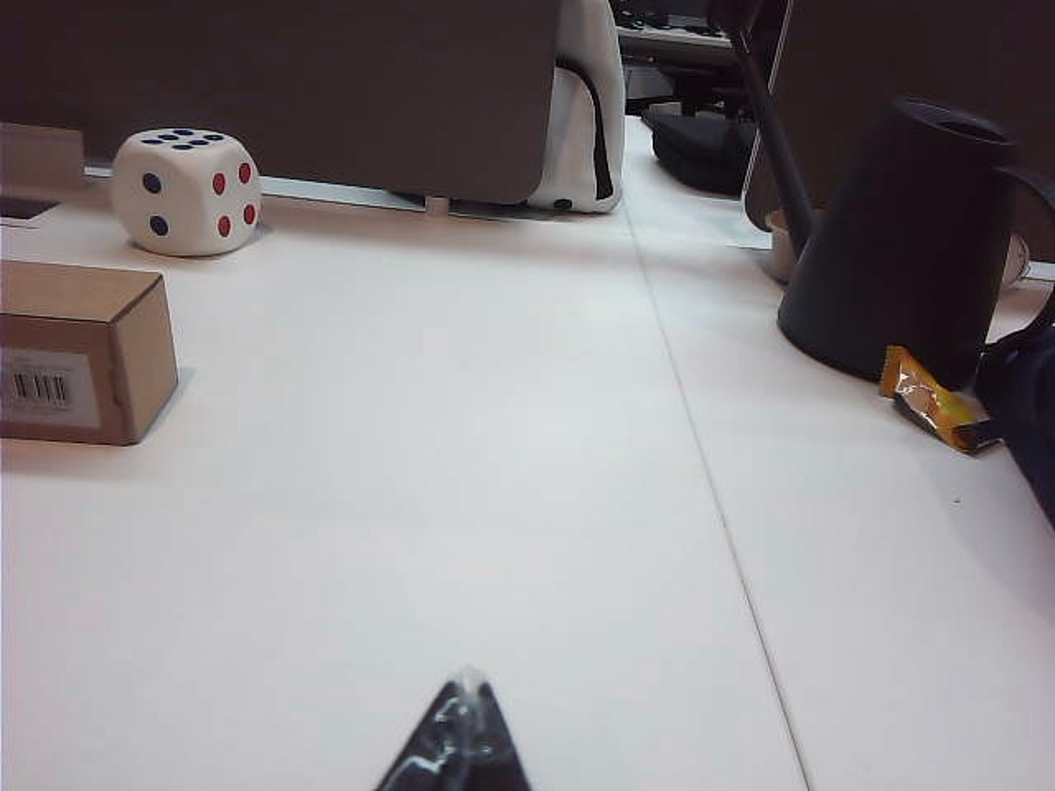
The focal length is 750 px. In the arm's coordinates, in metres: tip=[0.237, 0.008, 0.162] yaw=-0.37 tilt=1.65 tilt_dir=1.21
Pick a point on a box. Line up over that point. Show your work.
Box: at (83, 355)
Going straight down, the gripper lands: below the image
Error right in the image ≈ -0.200 m
Error up in the image ≈ 0.250 m
Image right, in the arm's axes = (cos(yaw), sin(yaw)) = (cos(-0.37), sin(-0.37)) = (0.932, -0.362)
Image up, in the arm's axes = (-sin(yaw), cos(yaw)) = (0.362, 0.932)
Move = error right × image right + error up × image up = -0.200 × (0.932, -0.362) + 0.250 × (0.362, 0.932) = (-0.096, 0.305) m
New position = tip + move = (0.237, 0.008) + (-0.096, 0.305) = (0.141, 0.313) m
Length of the move = √((-0.096)² + 0.305²) = 0.320 m
Lined up to begin with (within 0.02 m)? 0.320 ≥ 0.02, so no
